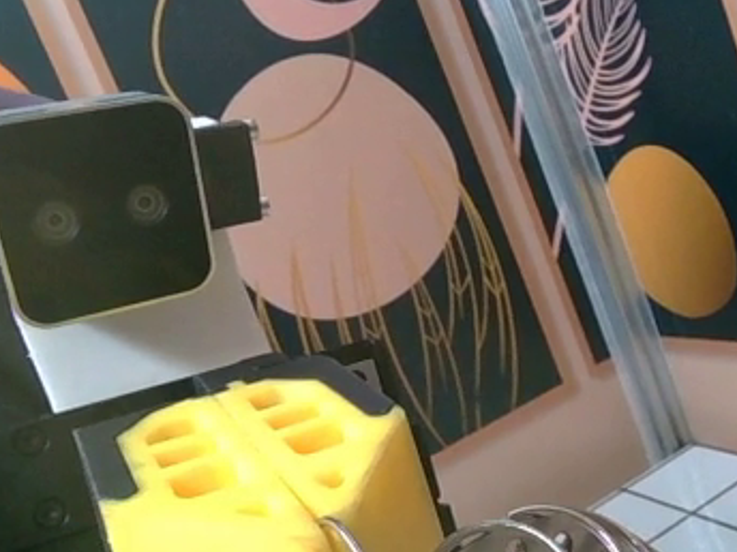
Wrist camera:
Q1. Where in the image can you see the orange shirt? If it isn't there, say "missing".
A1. missing

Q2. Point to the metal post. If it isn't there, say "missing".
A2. 543,125

